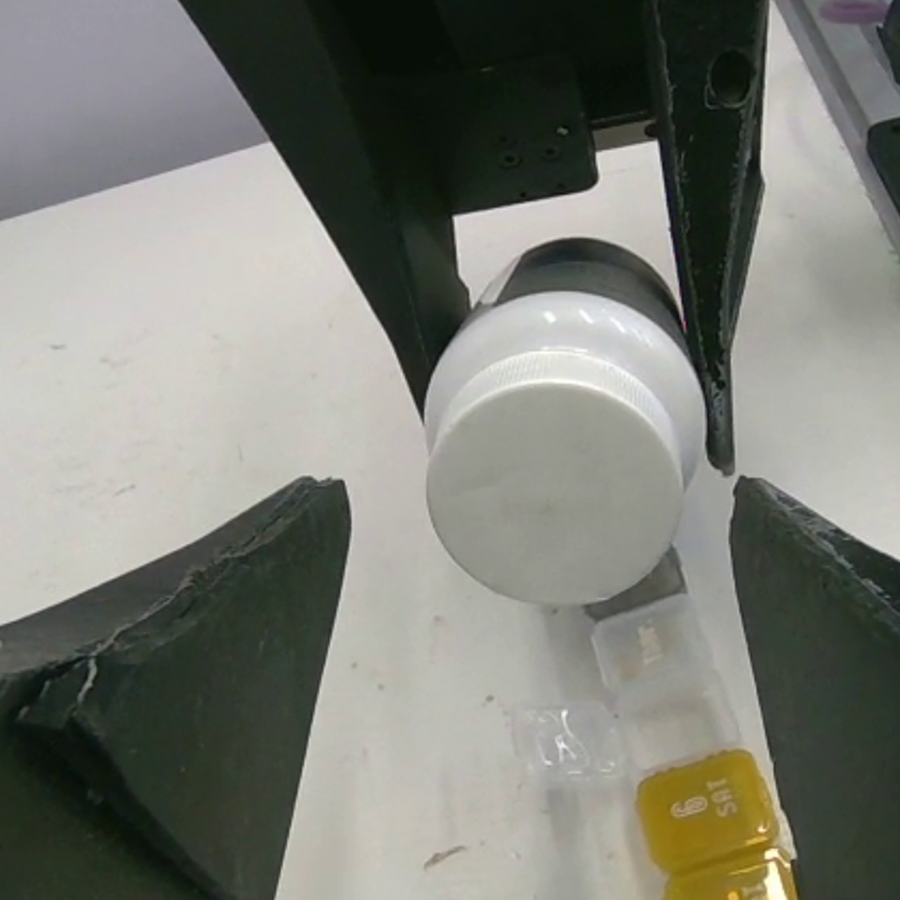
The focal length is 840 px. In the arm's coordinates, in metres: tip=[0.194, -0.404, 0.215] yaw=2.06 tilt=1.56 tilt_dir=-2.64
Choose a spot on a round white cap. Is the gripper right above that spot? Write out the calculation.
Round white cap: pixel (556, 459)
Where the gripper would land: (534, 500)
Gap right in the image ≈ 0.010 m
Gap up in the image ≈ -0.009 m (measured parallel to the ground, though from here the point appears above the landing spot)
Image right, in the arm's axes = (cos(yaw), sin(yaw)) = (cos(2.06), sin(2.06)) = (-0.470, 0.883)
Image up, in the arm's axes = (-sin(yaw), cos(yaw)) = (-0.883, -0.470)
Move = gap right · image right + gap up · image up = 0.010 · (-0.470, 0.883) + (-0.009) · (-0.883, -0.470) = (0.003, 0.013) m
New position = tip + move = (0.194, -0.404) + (0.003, 0.013) = (0.197, -0.391) m
Length of the move = √(0.003² + 0.013²) = 0.013 m
Lined up (within 0.02 m)? 0.013 < 0.02, so yes
